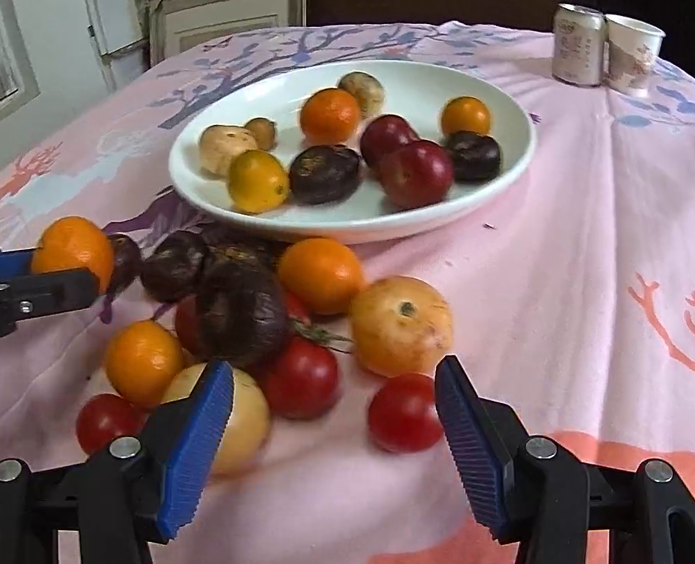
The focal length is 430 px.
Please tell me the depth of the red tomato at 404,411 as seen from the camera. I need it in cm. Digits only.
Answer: 13.9
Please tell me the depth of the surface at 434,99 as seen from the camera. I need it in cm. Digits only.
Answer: 33.8
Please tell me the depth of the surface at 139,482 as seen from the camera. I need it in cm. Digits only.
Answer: 6.9
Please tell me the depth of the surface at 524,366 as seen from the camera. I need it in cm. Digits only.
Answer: 16.6
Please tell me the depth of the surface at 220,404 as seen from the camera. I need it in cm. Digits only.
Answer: 10.8
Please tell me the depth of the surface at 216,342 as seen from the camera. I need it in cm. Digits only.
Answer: 14.9
